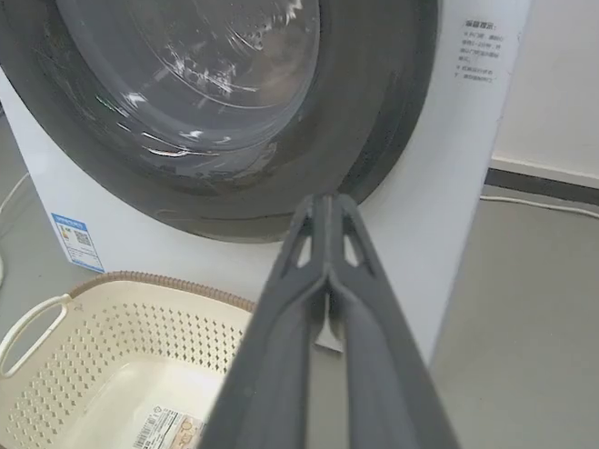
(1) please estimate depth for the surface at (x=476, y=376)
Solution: About 649 mm
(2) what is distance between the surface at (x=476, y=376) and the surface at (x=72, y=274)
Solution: About 688 mm
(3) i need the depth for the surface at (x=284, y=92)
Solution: About 467 mm
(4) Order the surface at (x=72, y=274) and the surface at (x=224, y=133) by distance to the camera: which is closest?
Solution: The surface at (x=224, y=133)
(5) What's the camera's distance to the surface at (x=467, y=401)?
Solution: About 623 mm
